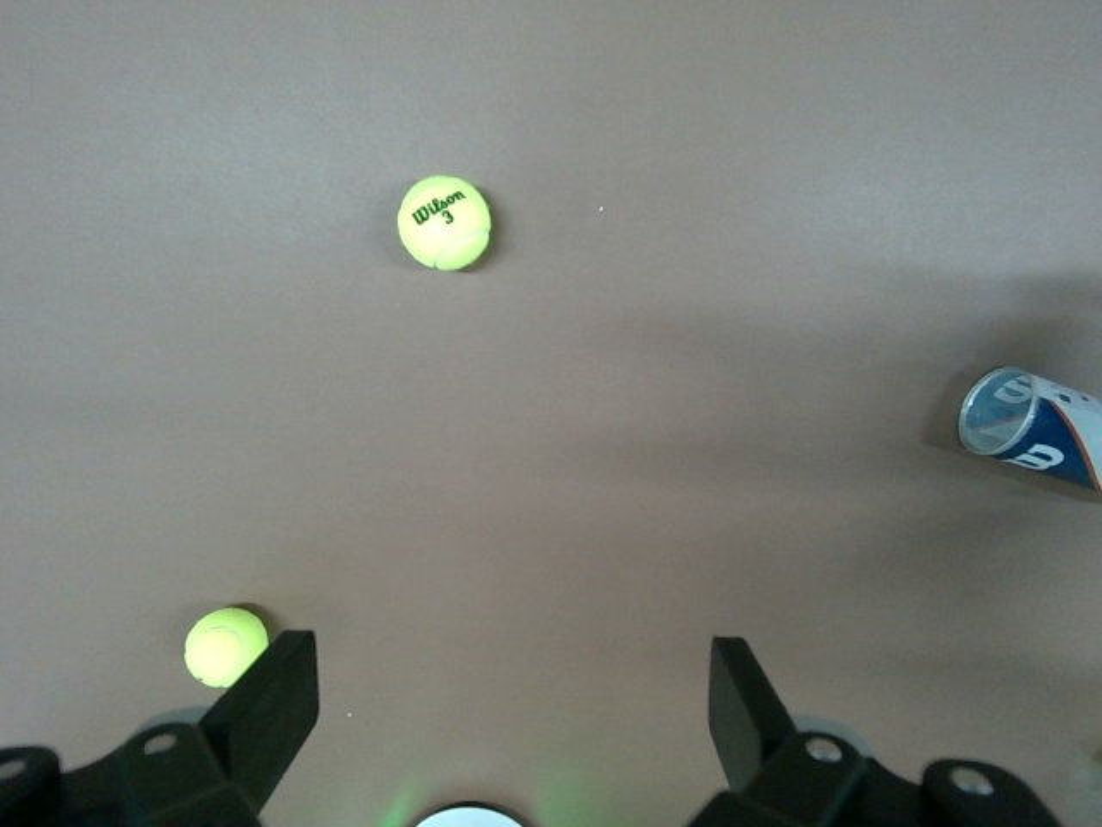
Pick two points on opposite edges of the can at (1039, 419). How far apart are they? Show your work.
True size ≈ 7.2 cm
Endpoints: (1025, 467), (1051, 381)
Size in the image = sqrt((1051 - 1025)^2 + (467 - 381)^2) = 90 px
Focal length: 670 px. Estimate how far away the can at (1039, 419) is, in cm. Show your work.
Distance = focal length * true size / size in the image = 670 * 7.2 / 90 = 53.6 cm
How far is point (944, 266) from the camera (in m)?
0.55
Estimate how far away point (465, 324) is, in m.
0.55
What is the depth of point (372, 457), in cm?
58.2
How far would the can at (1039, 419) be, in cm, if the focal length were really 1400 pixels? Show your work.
Distance = focal length * true size / size in the image = 1400 * 7.2 / 90 = 112.0 cm
